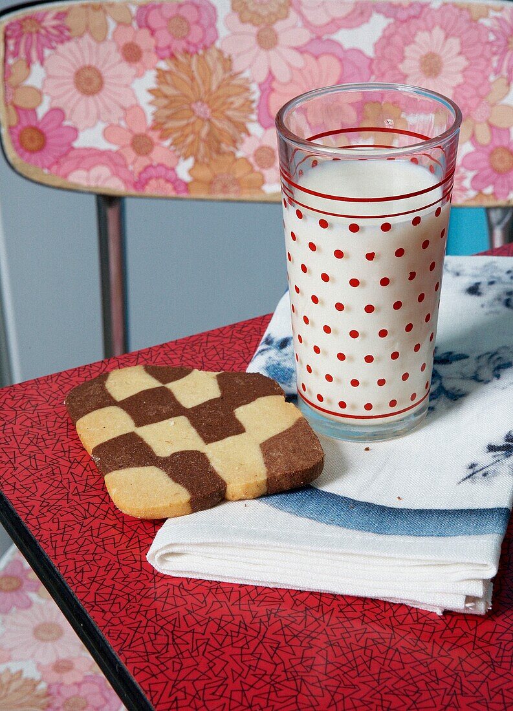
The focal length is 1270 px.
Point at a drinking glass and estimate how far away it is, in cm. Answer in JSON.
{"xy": [367, 251], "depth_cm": 45.2}
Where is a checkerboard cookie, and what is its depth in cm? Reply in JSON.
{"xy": [191, 438], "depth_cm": 48.5}
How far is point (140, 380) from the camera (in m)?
0.526
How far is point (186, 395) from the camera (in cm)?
51.3
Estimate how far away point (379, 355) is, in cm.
47.9
